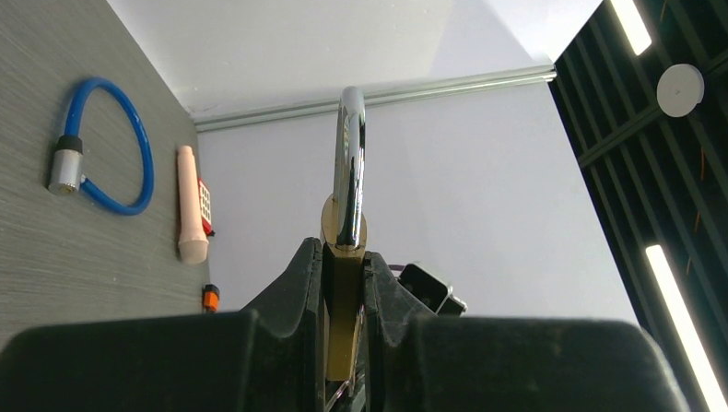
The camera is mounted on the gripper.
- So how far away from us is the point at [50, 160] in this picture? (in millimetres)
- approximately 386 millimetres
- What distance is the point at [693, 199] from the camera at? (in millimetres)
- approximately 2070 millimetres
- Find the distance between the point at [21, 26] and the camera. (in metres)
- approximately 0.381 metres
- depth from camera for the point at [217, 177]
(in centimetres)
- approximately 94.6 centimetres
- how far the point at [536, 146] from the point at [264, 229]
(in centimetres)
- approximately 71.3 centimetres
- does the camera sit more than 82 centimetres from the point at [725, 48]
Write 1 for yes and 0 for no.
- 1
